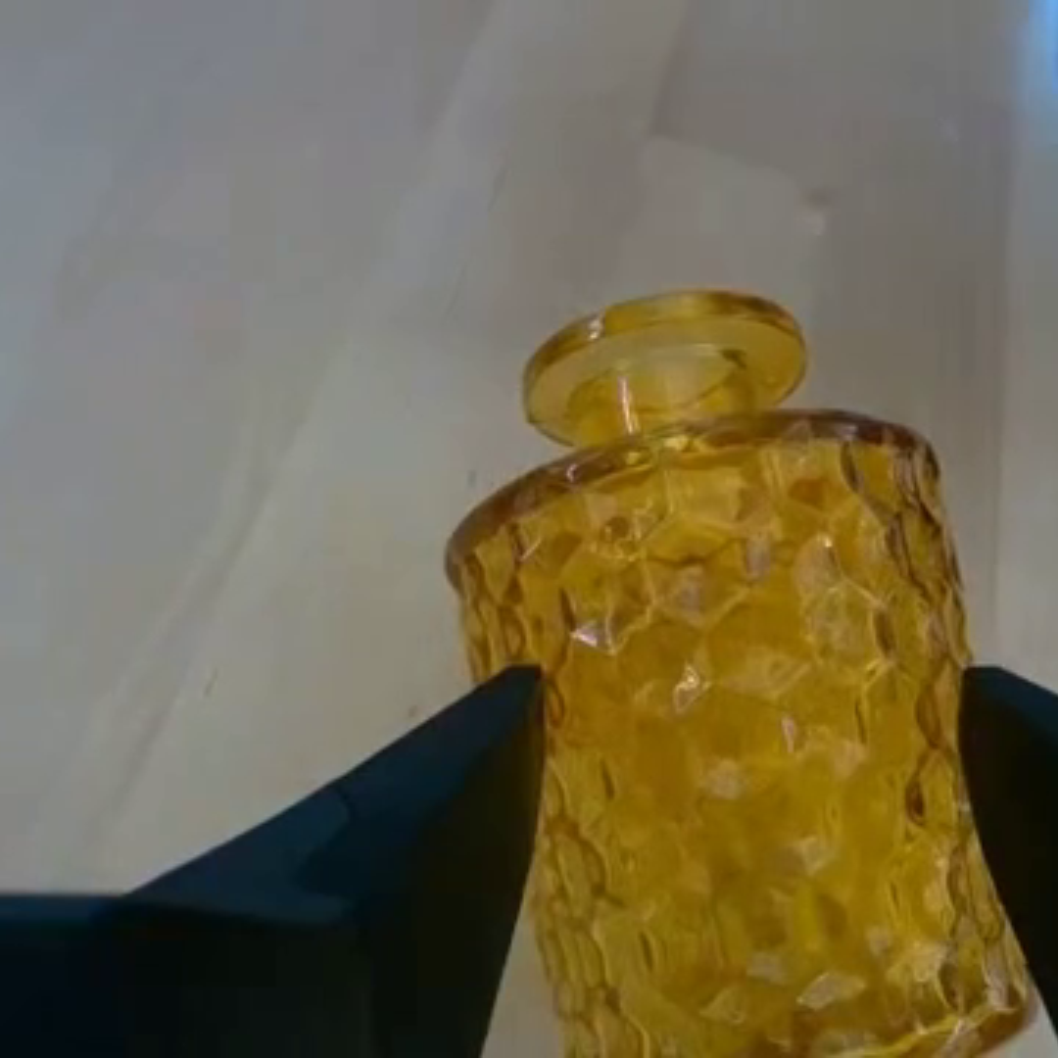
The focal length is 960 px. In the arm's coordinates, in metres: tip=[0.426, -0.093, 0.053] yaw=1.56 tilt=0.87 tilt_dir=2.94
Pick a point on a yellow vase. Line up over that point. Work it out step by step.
Yellow vase: pixel (706, 568)
Spot straight below the gripper: (748, 704)
Error right in the picture ~ -0.006 m
Error up in the picture ~ 0.012 m
Picture right, in the arm's axes = (cos(yaw), sin(yaw)) = (cos(1.56), sin(1.56)) = (0.011, 1.000)
Picture up, in the arm's axes = (-sin(yaw), cos(yaw)) = (-1.000, 0.011)
Move = error right * picture right + error up * picture up = -0.006 * (0.011, 1.000) + 0.012 * (-1.000, 0.011) = (-0.012, -0.006) m
New position = tip + move = (0.426, -0.093) + (-0.012, -0.006) = (0.414, -0.099) m
Distance to move = sqrt((-0.012)**2 + (-0.006)**2) = 0.013 m
Lined up before the move (within 0.02 m)? 0.013 < 0.02, so yes
